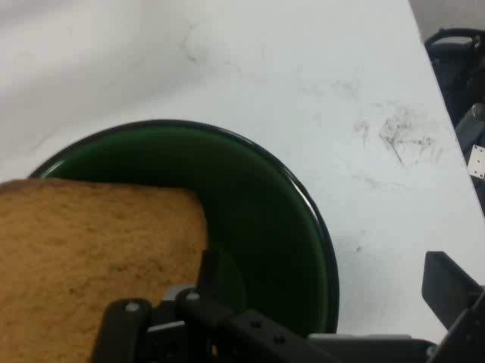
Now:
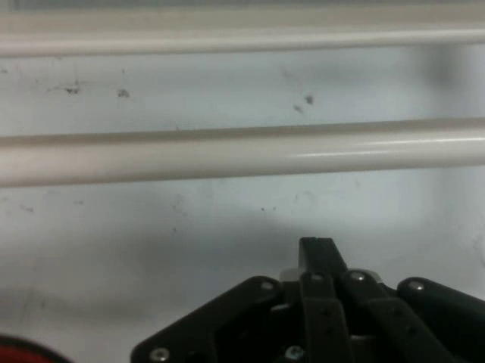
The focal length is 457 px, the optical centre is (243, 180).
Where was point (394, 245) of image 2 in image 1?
[107, 78]
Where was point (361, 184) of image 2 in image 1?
[71, 38]
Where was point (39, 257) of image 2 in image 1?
out of view
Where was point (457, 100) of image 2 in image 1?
out of view
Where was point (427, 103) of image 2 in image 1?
out of view
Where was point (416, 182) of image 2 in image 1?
[120, 20]
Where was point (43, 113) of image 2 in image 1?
out of view
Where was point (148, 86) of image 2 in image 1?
out of view
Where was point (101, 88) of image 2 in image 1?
out of view
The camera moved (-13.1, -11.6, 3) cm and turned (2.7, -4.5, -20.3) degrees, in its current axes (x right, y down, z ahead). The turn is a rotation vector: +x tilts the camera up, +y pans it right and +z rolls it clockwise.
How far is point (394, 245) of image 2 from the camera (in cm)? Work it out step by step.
In image 1: (107, 78)
Lens distortion: small
Corrected for the turn = (107, 78) rotated by (-2.7, 4.5, 20.3) degrees = (184, 68)
Parallax in x = 184 − 394 = -210 px
Pixels from centre = 184 − 243 = -59 px
Depth = (focal length × move right − pixels from centre × move ahead) / parallax = (457 × (-13.1) − (-59) × 3) / (-210) = (-5986.7 − (-177)) / (-210) = -5809.7 / (-210) = 27.7 cm
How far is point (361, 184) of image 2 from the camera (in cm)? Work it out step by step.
In image 1: (71, 38)
Lens distortion: small
Corrected for the turn = (71, 38) rotated by (-2.7, 4.5, 20.3) degrees = (166, 21)
Parallax in x = 166 − 361 = -195 px
Pixels from centre = 166 − 243 = -77 px
Depth = (focal length × move right − pixels from centre × move ahead) / parallax = (457 × (-13.1) − (-77) × 3) / (-195) = (-5986.7 − (-231)) / (-195) = -5755.7 / (-195) = 29.5 cm
